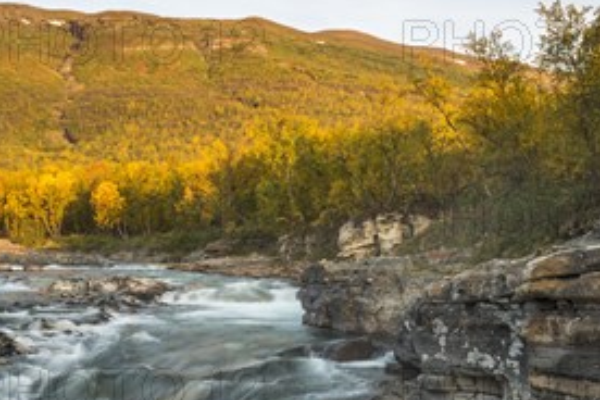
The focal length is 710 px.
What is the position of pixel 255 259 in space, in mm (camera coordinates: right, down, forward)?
(-3461, 4592, 53918)

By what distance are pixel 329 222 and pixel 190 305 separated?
23821 millimetres

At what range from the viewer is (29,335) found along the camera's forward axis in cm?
1947

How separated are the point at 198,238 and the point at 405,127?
23.6 meters

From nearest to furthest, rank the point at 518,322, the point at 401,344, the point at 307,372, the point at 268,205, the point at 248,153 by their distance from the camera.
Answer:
1. the point at 518,322
2. the point at 401,344
3. the point at 307,372
4. the point at 268,205
5. the point at 248,153

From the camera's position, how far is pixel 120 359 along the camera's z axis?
56.5 feet

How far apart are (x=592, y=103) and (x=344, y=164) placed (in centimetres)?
3402

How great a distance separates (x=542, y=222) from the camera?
22.0m

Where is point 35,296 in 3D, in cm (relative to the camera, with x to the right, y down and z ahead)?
(-1165, 423, 2965)

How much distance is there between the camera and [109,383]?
14487mm

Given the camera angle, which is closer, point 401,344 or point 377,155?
point 401,344

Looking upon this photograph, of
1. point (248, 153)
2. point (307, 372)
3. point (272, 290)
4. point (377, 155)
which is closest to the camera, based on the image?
point (307, 372)

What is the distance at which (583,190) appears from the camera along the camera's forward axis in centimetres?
2216

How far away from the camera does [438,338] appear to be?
34.9 feet

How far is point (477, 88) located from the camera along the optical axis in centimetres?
3626

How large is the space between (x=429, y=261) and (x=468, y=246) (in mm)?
2335

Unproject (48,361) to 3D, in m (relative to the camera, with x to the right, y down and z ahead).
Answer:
(-6.09, 3.93, 16.22)

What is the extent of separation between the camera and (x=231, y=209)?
6889cm

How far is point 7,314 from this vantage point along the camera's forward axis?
78.3 ft

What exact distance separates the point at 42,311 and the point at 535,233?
1686 cm

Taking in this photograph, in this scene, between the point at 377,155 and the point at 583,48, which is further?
the point at 377,155

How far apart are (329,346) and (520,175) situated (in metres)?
15.9

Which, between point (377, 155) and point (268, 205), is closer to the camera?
point (377, 155)
